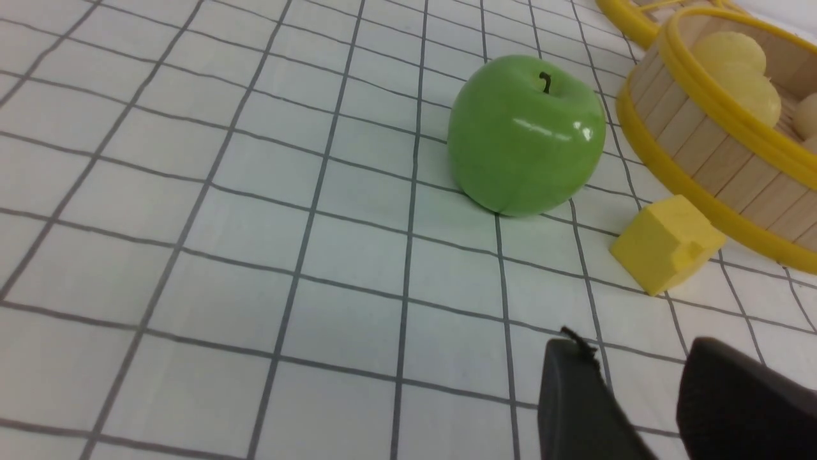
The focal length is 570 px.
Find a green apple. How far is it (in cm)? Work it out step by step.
Position in the image: (526, 125)
Edges: (481, 204), (563, 71)
Apparent size = √((563 − 481)² + (204 − 71)²) = 156 px
Real size ≈ 7.7 cm
Depth = focal length × real size ÷ apparent size = 570 × 7.7 ÷ 156 = 28.1 cm
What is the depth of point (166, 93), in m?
0.293
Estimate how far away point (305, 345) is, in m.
0.220
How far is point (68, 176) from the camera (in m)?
0.241
